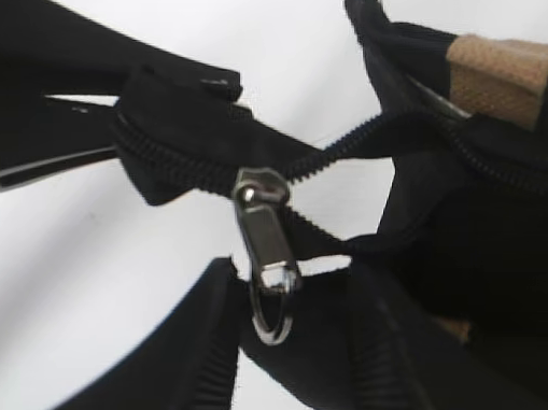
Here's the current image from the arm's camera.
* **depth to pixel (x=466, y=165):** 12.7 cm
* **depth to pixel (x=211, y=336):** 8.7 cm
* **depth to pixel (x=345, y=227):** 32.7 cm
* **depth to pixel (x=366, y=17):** 14.8 cm
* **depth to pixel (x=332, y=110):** 35.7 cm
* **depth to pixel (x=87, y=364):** 37.1 cm
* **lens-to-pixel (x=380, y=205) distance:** 32.2 cm
